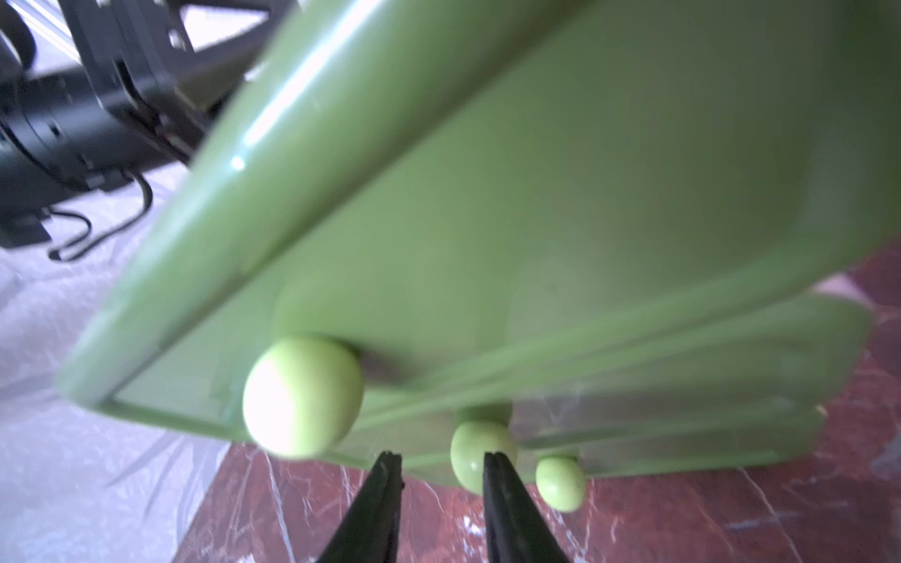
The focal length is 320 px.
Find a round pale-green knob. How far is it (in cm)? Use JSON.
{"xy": [286, 430], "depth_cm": 5.9}
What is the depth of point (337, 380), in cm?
6.2
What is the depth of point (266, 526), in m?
0.36
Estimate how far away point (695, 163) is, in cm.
3.7
